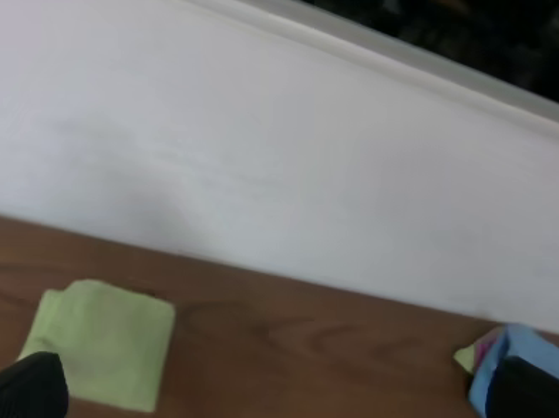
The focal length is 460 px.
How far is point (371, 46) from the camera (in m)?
0.55
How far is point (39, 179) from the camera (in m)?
0.63
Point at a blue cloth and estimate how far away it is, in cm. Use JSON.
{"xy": [519, 341], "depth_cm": 71.6}
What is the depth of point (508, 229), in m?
0.74
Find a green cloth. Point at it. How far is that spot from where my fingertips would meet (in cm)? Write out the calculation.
Where the fingertips would meet: pixel (267, 378), depth ≈ 9.5 cm
Green cloth: pixel (103, 324), depth ≈ 54.8 cm
Ahead = object depth - fingertip depth = 54.8 - 9.5 = 45.3 cm
Right of the fingertips ≈ -20.1 cm
Down from the fingertips ≈ 9.8 cm
Total distance = sqrt(ahead^2 + right^2 + down^2) = sqrt(45.3^2 + (-20.1)^2 + 9.8^2) = 50.5 cm
